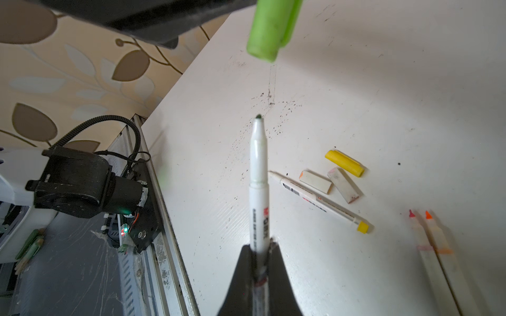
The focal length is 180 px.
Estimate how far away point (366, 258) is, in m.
0.17
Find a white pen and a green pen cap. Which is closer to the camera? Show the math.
White pen: at (259, 181), depth ≈ 7.8 cm
Green pen cap: at (276, 13), depth ≈ 5.5 cm
Comparison: 5.5 < 7.8
Answer: green pen cap
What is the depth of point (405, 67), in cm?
21.3
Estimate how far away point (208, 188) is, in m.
0.30
